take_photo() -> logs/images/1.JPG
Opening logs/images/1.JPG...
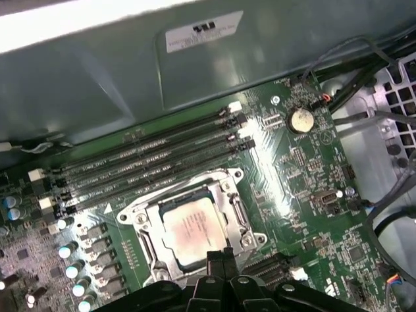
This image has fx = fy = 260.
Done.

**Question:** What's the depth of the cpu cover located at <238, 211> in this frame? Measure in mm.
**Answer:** 203

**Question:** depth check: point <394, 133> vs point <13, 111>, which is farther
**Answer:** point <394, 133>

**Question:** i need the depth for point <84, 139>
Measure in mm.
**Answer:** 194

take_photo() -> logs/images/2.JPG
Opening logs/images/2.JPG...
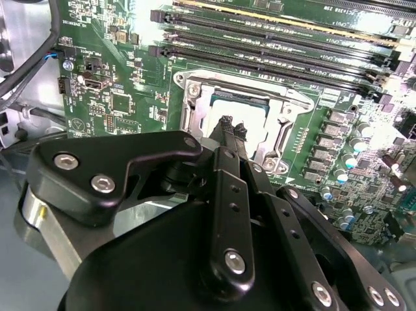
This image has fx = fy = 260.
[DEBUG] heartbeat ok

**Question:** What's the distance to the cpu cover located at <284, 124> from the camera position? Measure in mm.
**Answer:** 190

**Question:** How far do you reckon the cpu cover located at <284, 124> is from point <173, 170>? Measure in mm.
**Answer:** 113

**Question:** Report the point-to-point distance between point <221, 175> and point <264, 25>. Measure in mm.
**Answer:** 115

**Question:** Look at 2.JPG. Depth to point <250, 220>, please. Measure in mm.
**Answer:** 79

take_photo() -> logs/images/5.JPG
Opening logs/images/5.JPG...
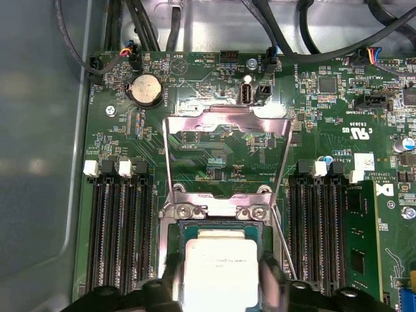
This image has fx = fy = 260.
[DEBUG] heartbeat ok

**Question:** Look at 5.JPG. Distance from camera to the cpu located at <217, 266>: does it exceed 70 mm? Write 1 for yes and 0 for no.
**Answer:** 1

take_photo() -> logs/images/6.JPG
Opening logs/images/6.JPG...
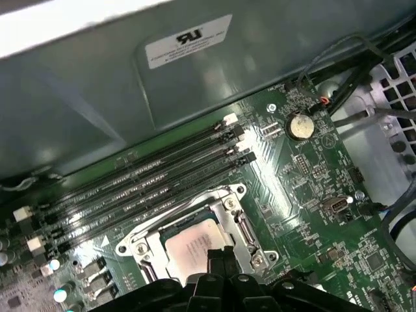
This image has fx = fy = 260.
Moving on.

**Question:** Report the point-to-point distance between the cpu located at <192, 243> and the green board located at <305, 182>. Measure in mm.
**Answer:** 100

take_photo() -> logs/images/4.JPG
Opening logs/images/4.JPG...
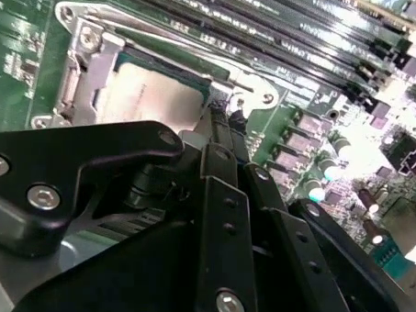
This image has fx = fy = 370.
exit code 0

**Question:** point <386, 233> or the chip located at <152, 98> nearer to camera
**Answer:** chip located at <152, 98>

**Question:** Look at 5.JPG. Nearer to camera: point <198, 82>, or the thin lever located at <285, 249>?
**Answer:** thin lever located at <285, 249>

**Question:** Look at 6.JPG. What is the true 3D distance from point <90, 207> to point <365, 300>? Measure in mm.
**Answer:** 219

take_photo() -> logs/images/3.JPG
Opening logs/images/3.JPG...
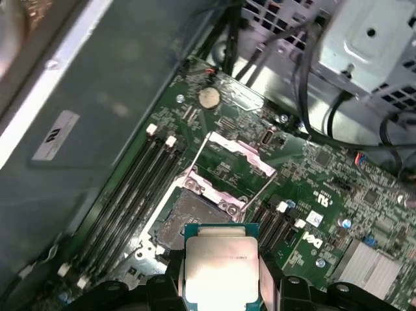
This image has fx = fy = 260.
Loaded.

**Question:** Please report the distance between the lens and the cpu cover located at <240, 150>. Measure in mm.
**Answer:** 245

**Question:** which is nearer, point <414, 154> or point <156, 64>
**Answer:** point <156, 64>

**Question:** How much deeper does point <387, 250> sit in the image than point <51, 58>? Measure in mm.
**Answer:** 144

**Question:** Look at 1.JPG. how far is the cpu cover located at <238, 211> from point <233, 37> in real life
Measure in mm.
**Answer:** 130

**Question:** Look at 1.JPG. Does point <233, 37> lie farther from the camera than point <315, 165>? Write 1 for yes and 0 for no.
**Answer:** 0

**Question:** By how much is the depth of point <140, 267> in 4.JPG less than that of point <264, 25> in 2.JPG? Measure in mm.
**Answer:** 91

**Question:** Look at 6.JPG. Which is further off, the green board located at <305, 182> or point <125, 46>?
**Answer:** green board located at <305, 182>

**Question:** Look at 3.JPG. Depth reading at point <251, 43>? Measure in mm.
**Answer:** 269

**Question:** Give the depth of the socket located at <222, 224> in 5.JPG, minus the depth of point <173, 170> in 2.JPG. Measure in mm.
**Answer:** 50

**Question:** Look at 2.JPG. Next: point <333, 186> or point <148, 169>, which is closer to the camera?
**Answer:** point <148, 169>

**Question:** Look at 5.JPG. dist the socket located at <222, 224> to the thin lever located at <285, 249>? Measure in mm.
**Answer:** 40

